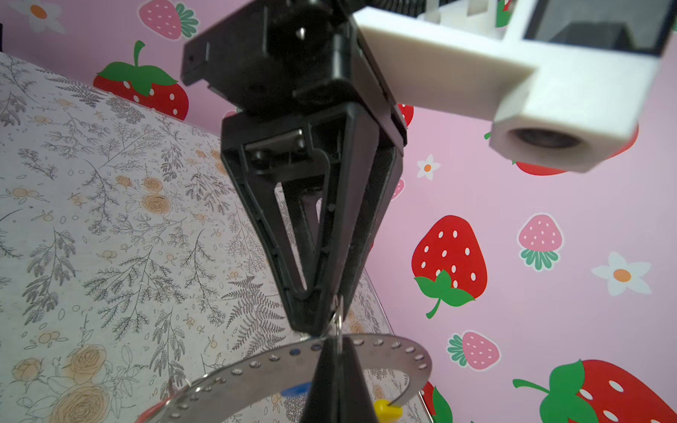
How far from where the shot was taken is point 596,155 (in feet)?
0.273

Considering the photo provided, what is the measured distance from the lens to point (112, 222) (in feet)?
1.156

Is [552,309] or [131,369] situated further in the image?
[552,309]

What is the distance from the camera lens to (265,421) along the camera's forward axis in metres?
0.326

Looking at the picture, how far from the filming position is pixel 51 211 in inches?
12.42

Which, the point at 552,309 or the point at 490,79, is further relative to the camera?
the point at 552,309

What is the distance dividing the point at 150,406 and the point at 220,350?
86mm

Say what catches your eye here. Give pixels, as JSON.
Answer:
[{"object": "keyring", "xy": [255, 369]}]

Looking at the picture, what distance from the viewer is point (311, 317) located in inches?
4.03

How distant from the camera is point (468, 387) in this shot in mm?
510

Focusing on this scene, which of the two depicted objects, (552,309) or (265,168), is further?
(552,309)

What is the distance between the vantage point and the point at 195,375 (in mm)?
309

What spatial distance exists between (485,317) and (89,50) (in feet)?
3.034

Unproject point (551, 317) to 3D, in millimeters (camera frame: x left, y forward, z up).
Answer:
(-375, 447, -174)

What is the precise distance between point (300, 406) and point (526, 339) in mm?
412

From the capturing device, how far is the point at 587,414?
0.397 m

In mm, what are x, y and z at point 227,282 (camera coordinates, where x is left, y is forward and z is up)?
(178, 409, -107)

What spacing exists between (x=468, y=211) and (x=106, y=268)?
0.639 metres
